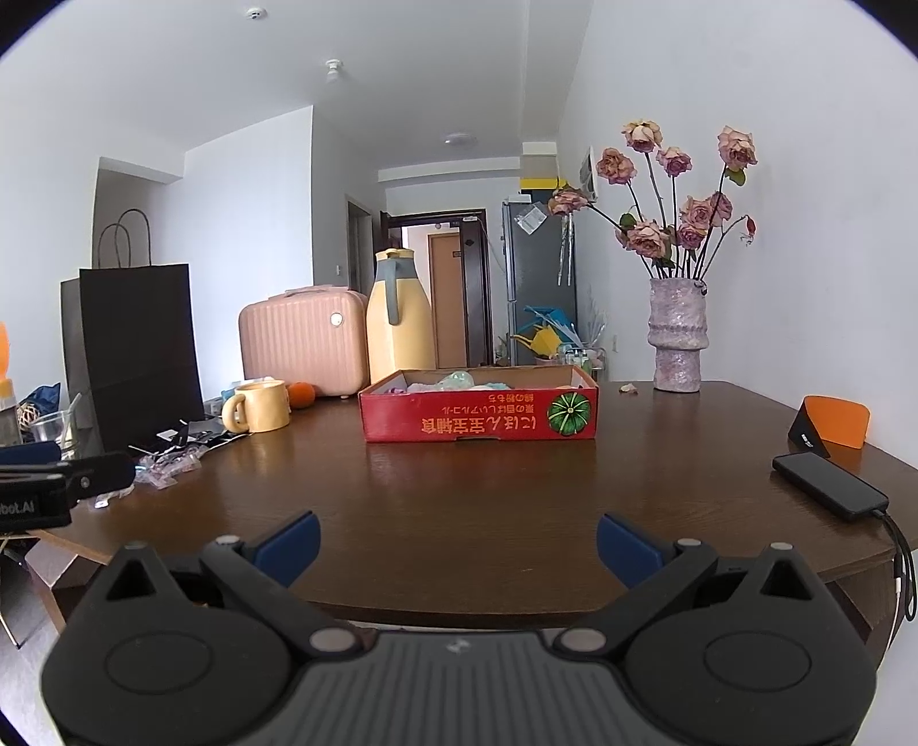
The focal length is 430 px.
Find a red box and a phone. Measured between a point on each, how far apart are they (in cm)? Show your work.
Red box: pixel (552, 402), depth: about 55.0 cm
Phone: pixel (804, 470), depth: about 35.1 cm
Gap in the image plane: about 26.6 cm
Depth gap = 55.0 - 35.1 = 19.9 cm
Straight-line distance = sqrt(gap in the image plane^2 + depth gap^2) = sqrt(26.6^2 + 19.9^2) = 33.2 cm
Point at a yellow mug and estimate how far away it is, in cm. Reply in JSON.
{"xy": [259, 407], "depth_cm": 67.5}
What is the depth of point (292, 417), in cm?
77.3
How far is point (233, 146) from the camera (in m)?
2.71
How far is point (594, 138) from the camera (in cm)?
202.6
